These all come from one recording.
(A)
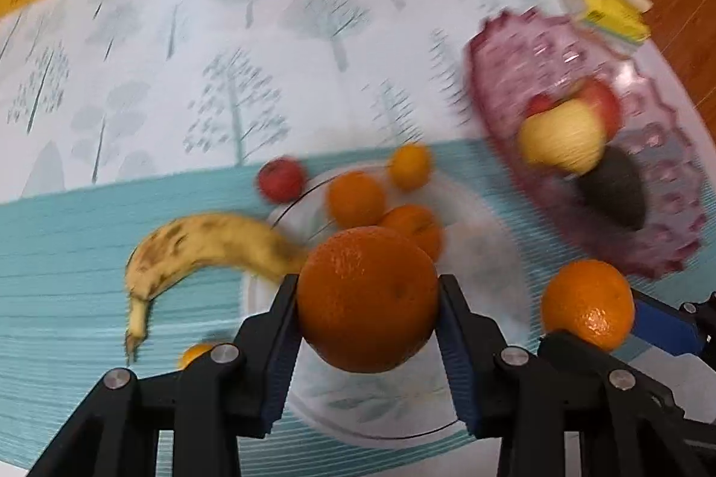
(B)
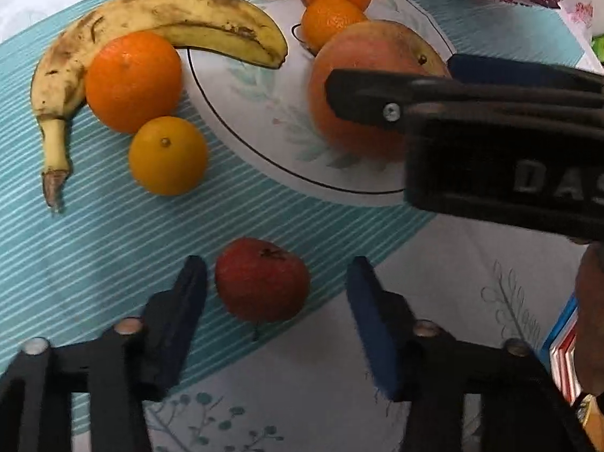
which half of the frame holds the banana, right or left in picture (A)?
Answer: left
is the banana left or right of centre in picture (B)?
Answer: left
